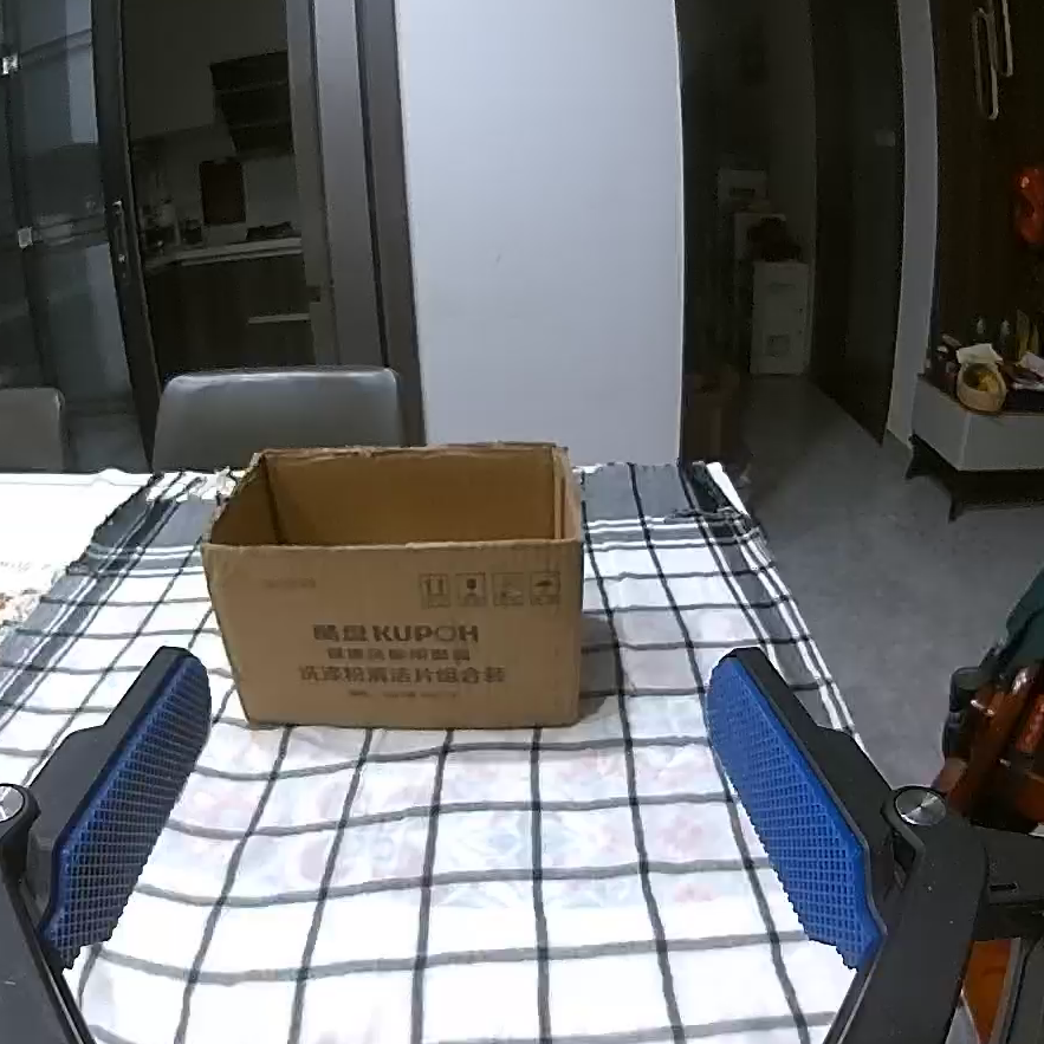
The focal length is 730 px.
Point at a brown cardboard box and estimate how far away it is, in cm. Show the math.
Location: (404, 587)
Edge pixels: (210, 592), (580, 583)
Size in the image = √((580 − 210)² + (592 − 583)²) = 370 px
True size ≈ 22.8 cm
Distance = focal length × true size ÷ size in the image = 730 × 22.8 ÷ 370 = 45.0 cm
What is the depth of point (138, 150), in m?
3.565
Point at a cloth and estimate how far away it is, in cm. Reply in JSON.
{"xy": [378, 945], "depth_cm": 31.6}
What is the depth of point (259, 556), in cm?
42.1
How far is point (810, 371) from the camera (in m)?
3.422
